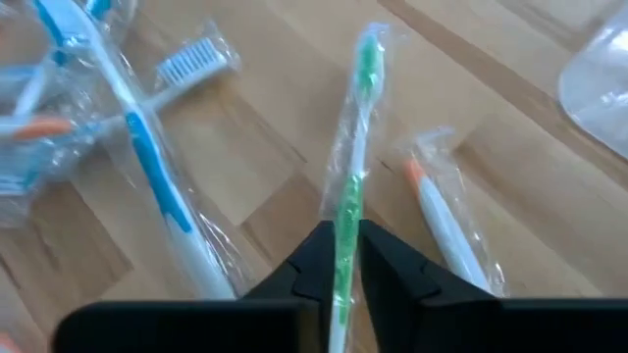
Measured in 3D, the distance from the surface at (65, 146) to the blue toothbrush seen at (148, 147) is 38 millimetres.
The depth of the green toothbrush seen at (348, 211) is 139 millimetres.
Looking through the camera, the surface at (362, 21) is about 169 millimetres away.
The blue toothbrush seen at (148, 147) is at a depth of 136 millimetres.
